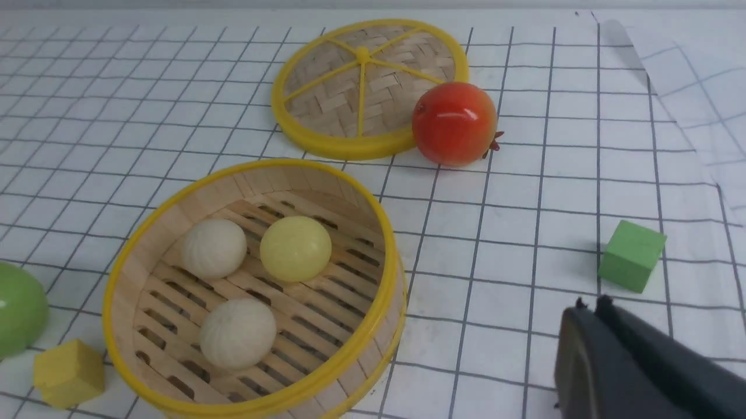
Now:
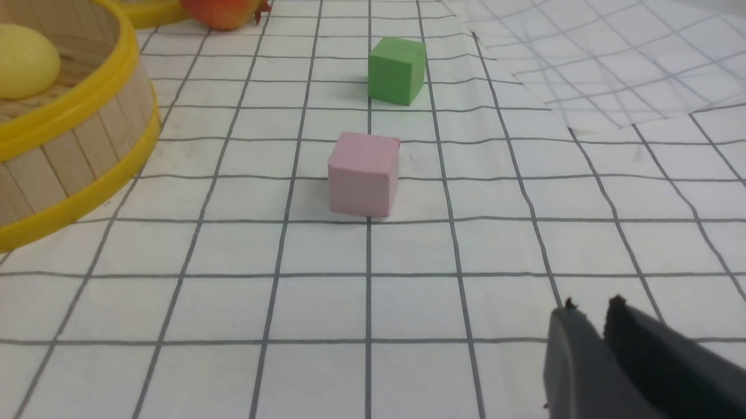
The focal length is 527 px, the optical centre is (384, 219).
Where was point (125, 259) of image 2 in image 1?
out of view
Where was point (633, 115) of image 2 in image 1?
out of view
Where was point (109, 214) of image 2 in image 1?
[377, 408]
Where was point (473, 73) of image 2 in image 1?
[715, 251]
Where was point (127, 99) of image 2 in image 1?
[391, 311]
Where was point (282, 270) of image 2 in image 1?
out of view
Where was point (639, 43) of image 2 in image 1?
out of view
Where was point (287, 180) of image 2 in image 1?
[520, 386]
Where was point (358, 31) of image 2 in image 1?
[586, 170]
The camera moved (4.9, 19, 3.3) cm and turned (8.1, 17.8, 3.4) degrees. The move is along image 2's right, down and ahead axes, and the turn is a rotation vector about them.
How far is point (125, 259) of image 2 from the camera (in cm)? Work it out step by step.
Match in image 1: out of view, so can't triangulate
Depth: about 27.8 cm
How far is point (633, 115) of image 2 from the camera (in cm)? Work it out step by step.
Match in image 1: out of view, so can't triangulate
Depth: about 38.2 cm
